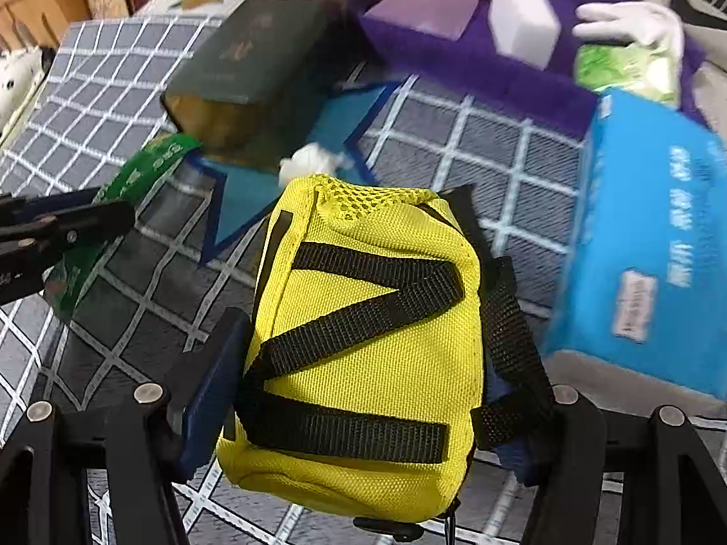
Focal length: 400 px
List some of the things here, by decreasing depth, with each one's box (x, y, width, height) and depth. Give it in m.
- white glove: [572, 1, 112, 58], 0.233 m
- white glove: [279, 143, 68, 46], 0.217 m

